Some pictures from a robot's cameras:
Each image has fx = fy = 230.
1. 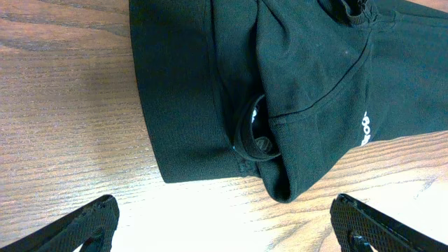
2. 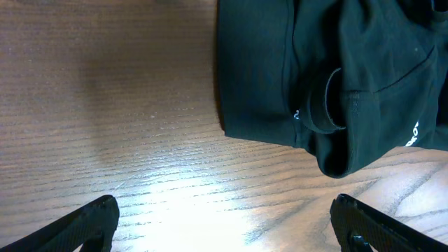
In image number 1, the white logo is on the right.
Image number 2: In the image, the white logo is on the right.
